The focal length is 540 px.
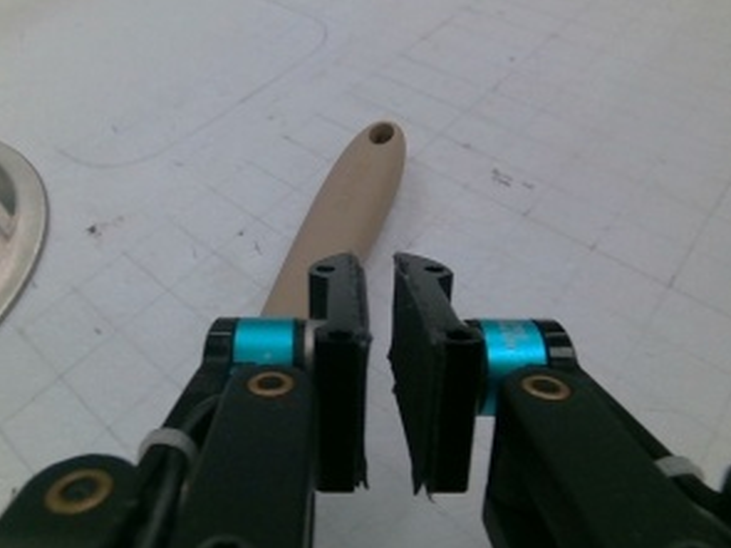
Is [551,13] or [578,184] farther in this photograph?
[551,13]

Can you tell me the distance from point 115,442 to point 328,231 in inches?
3.24

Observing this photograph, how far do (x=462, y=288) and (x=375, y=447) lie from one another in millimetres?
57

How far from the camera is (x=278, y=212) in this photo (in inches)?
7.36

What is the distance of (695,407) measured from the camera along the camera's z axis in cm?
14.6

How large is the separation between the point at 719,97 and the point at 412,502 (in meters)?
0.214

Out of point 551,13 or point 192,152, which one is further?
point 551,13

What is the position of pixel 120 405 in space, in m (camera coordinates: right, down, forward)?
(-0.066, 0.035, 0.140)

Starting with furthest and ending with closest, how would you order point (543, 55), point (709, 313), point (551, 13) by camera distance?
1. point (551, 13)
2. point (543, 55)
3. point (709, 313)

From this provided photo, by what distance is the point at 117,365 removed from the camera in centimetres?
14.7

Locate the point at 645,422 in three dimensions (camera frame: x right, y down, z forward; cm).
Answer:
(7.1, 3.8, 14.3)

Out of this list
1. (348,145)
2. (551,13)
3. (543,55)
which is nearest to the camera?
(348,145)

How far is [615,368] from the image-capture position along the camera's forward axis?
0.152 metres

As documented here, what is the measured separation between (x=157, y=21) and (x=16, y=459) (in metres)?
0.232

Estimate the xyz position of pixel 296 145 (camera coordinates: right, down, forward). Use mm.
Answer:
(-28, -51, 210)

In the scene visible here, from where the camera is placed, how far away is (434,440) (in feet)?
0.243

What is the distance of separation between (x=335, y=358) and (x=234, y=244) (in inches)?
4.54

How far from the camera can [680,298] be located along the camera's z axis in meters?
0.168

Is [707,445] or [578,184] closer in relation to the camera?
[707,445]

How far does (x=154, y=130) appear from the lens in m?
0.216

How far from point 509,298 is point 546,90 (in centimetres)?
11.6

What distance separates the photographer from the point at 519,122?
222 mm

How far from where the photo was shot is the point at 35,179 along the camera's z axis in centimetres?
19.4
